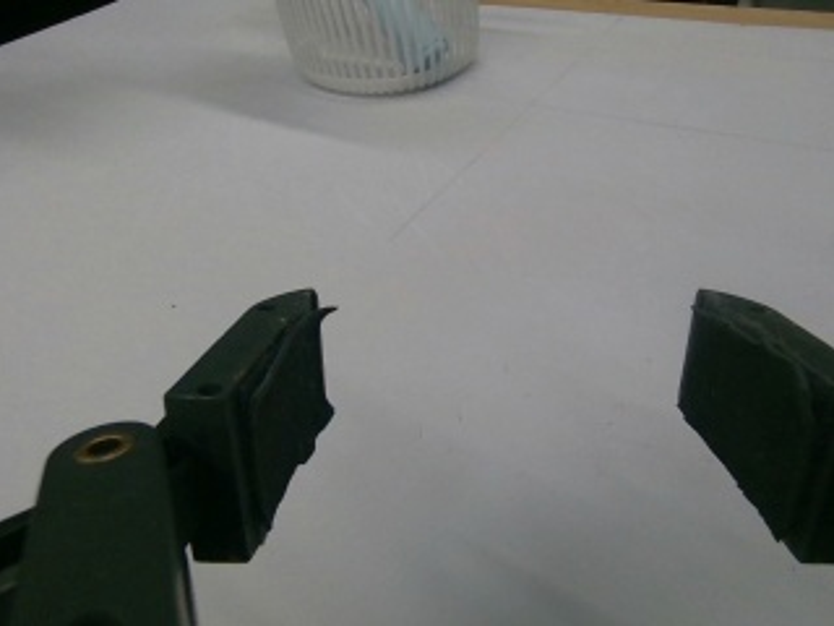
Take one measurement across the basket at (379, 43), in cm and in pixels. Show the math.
True size: about 11.5 cm
Edge pixels: (290, 48), (478, 48)
Apparent size = 478 - 290 = 188 px
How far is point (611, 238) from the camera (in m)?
0.225
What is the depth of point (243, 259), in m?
0.238
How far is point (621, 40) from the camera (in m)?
0.368
